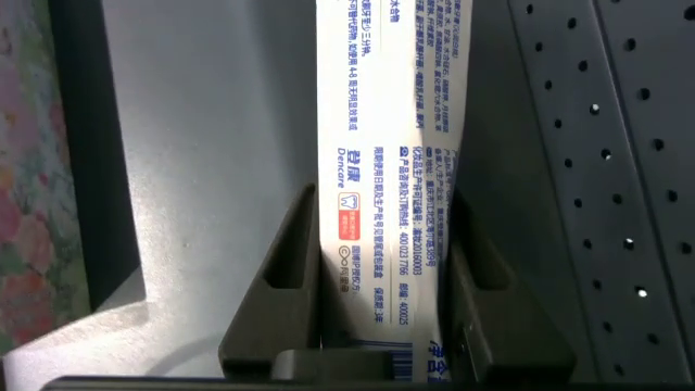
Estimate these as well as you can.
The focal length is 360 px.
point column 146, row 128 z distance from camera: 16 cm
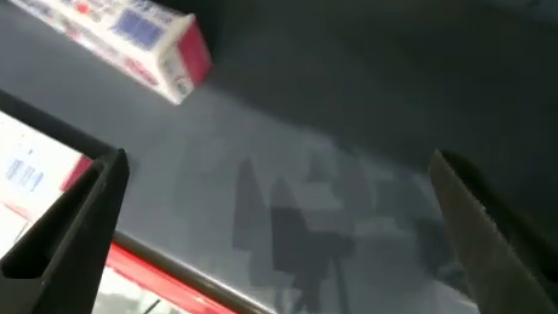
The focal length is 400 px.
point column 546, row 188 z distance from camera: 30 cm
